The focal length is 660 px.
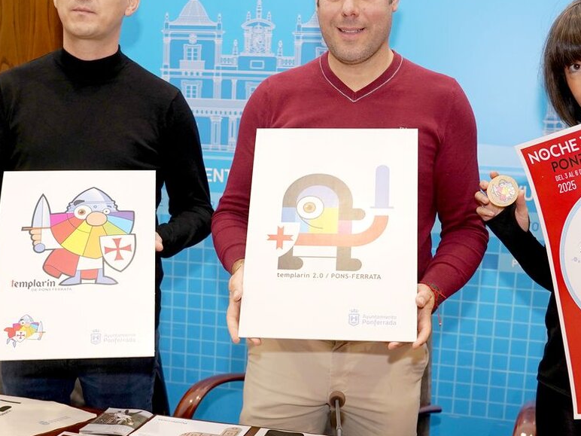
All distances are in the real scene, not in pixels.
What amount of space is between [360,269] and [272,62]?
64.3 inches

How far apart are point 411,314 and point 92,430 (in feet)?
2.47

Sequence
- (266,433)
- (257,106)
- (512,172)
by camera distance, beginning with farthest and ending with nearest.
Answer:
1. (512,172)
2. (257,106)
3. (266,433)

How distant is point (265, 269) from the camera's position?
1.43 metres

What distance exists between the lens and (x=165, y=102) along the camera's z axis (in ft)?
6.47

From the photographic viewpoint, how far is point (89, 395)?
1952mm

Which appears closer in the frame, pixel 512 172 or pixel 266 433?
pixel 266 433

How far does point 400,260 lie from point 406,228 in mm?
70

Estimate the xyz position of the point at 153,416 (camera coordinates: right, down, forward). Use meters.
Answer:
(-0.32, 0.47, 1.62)

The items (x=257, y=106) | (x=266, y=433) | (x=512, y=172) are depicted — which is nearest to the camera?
(x=266, y=433)

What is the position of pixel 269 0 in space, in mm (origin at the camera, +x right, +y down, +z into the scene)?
(-87, -914, 2790)

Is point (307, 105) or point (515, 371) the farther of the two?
point (515, 371)

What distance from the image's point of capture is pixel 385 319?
1361 millimetres

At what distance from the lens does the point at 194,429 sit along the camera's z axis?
1525 mm

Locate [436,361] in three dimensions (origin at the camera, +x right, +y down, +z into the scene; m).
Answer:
(0.62, 0.61, 2.76)

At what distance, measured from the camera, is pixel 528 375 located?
2.64m

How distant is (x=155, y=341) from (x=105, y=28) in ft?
3.00

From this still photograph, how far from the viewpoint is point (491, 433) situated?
2.72 m

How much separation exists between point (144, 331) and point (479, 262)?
2.72ft

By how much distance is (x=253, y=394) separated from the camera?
178 centimetres

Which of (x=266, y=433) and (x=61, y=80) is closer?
(x=266, y=433)

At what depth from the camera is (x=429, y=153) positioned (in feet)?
5.47

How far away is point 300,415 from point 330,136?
0.76 meters
